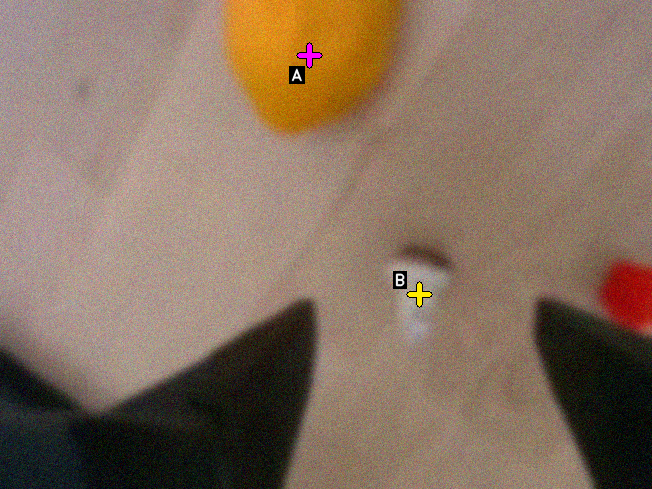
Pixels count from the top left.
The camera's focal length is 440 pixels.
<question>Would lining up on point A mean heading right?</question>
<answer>no</answer>
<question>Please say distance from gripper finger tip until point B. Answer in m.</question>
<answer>0.078 m</answer>
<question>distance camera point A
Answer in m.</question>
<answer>0.129 m</answer>
